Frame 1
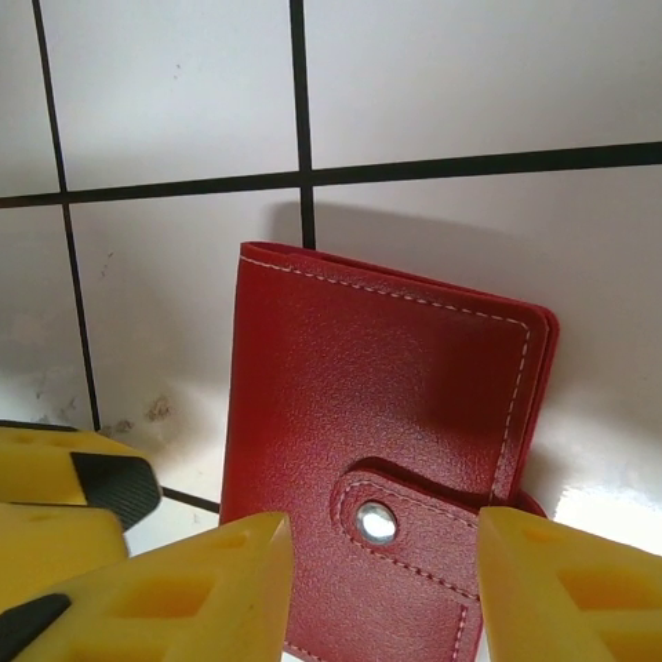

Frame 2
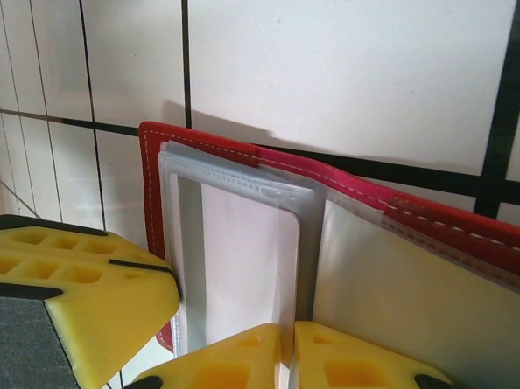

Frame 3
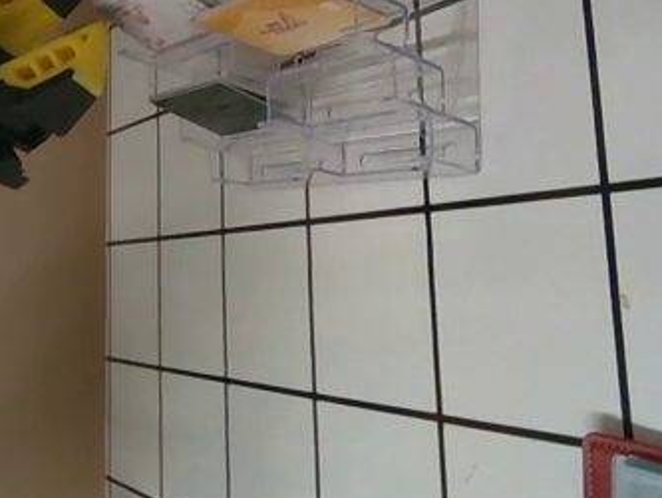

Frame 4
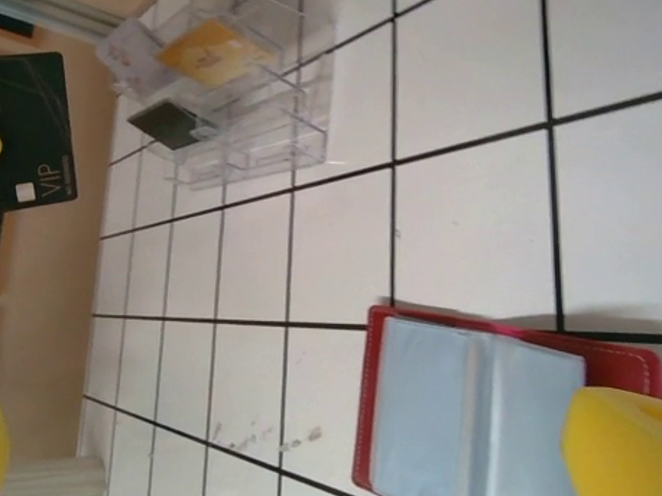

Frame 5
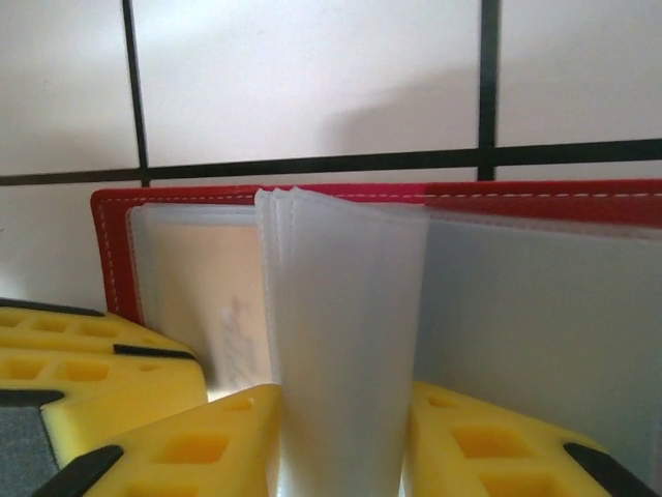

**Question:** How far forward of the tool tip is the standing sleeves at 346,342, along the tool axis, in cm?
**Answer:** 0.8 centimetres

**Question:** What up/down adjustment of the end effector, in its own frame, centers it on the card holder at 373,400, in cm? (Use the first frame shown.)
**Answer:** 0.8 centimetres up

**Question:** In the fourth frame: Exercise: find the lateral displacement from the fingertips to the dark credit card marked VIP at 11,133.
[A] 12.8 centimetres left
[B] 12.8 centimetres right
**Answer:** A

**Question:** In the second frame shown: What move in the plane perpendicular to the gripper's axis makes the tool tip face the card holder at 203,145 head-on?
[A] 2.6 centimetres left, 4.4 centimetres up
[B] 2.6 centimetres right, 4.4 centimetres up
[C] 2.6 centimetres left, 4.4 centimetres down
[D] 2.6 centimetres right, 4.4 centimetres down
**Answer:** A

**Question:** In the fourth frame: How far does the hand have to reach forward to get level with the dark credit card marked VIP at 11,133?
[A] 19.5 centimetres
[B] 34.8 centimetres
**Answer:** A

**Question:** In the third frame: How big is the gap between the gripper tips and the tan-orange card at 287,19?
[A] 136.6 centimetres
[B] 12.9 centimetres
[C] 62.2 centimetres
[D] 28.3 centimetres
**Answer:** D

